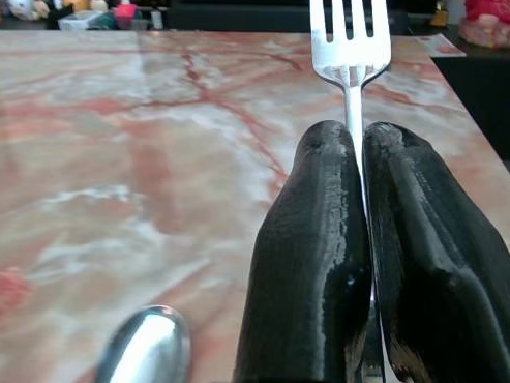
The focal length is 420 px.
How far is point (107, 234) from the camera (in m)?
0.28
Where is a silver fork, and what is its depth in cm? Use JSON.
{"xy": [346, 62], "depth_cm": 12.4}
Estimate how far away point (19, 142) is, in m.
0.40
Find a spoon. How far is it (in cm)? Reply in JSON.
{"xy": [143, 367], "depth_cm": 17.5}
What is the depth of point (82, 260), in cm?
26.0
